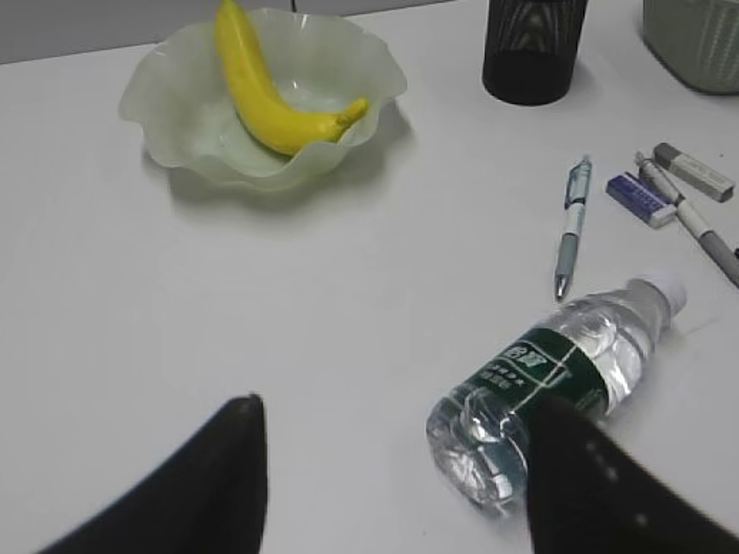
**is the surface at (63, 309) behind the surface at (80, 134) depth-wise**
Nope.

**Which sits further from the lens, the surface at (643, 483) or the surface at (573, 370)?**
The surface at (573, 370).

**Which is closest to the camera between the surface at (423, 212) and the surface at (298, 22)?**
The surface at (423, 212).

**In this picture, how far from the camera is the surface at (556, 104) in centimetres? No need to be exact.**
Approximately 59 cm.

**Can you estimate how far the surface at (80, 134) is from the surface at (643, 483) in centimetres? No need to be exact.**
Approximately 58 cm.

